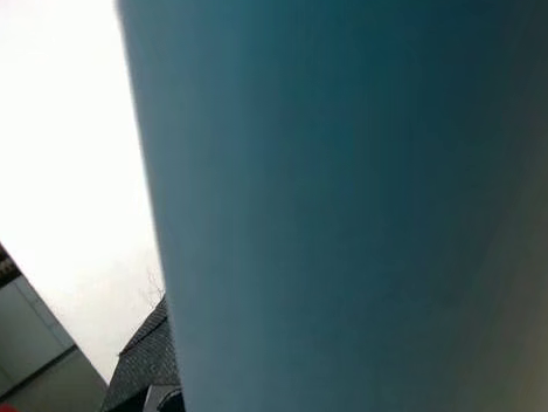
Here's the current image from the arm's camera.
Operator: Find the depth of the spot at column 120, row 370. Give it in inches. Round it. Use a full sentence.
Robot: Looking through the camera, the spot at column 120, row 370 is about 3 inches away.
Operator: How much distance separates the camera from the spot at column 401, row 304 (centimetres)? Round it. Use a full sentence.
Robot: From the lens, the spot at column 401, row 304 is about 5 centimetres away.
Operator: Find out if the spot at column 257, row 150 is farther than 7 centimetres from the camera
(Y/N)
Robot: N
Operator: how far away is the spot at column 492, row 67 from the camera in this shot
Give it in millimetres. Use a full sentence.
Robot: The spot at column 492, row 67 has a depth from the camera of 40 millimetres.
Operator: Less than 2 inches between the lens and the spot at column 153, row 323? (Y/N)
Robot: N
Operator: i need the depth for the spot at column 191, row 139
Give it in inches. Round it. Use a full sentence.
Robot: The range from the camera to the spot at column 191, row 139 is 2 inches.
